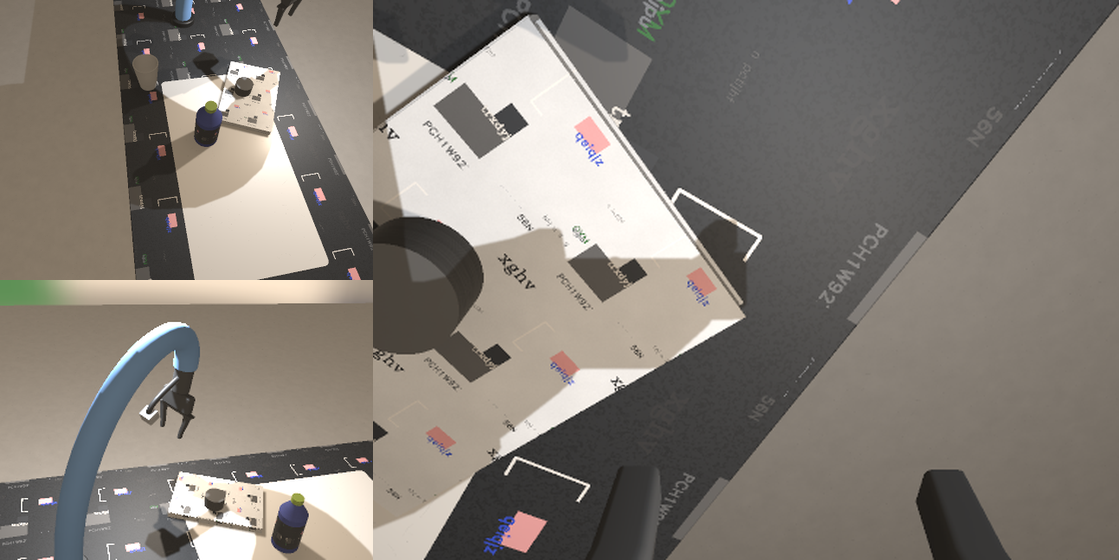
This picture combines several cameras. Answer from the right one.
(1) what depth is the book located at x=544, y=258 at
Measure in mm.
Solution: I'd estimate 277mm.
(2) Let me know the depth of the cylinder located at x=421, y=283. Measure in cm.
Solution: Approximately 24.3cm.
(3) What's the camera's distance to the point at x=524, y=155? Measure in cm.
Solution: 25.5cm or so.
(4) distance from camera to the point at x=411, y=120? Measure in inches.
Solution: Approximately 9.6in.
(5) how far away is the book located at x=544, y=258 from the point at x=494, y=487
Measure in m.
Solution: Roughly 0.175m.
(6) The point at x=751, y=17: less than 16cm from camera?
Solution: no
